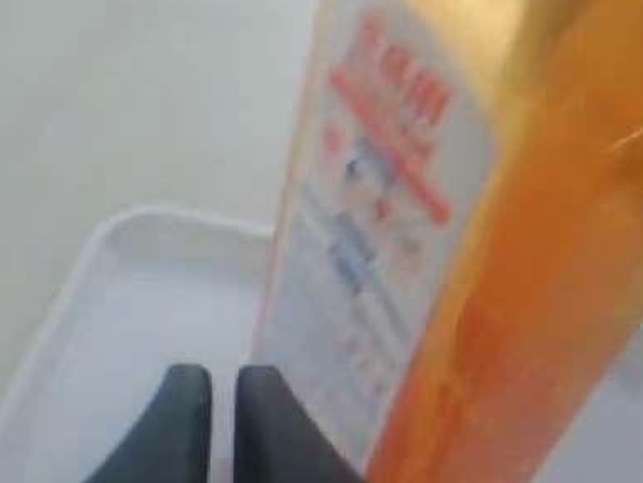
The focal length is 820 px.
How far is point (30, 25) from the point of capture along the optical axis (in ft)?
1.544

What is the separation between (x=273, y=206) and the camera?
1.279ft

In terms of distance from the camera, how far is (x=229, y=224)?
369 millimetres

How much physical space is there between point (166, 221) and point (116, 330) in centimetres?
6.0

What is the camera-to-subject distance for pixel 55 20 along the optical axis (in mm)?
474

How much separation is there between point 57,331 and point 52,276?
3.1 centimetres

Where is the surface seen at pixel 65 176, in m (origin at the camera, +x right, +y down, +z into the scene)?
(-0.125, -0.032, 0.393)

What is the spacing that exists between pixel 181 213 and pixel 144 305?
5.0cm

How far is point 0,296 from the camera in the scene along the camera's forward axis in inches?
13.53

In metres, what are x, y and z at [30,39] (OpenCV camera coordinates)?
(-0.168, -0.117, 0.462)

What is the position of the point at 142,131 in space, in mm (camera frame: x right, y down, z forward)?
(-92, -57, 418)

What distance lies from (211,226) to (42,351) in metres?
0.093

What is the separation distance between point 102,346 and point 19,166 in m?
0.120

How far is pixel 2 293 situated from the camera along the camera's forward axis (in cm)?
34.5

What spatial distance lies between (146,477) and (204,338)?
0.813ft

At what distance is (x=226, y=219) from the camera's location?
1.221 feet

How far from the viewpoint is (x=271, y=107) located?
0.437 m

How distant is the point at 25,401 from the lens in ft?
1.022
